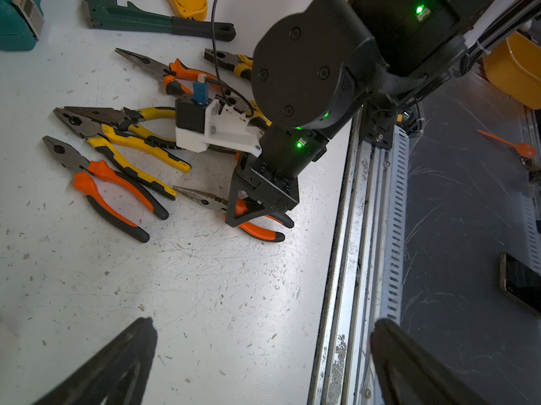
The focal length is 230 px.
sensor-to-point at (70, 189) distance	10.5 inches
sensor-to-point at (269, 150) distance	8.9 inches
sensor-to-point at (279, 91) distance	5.5 inches
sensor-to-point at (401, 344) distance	3.1 inches
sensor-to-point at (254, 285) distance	12.1 inches
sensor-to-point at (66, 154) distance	10.2 inches
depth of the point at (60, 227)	10.0 inches
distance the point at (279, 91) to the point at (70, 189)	11.1 inches
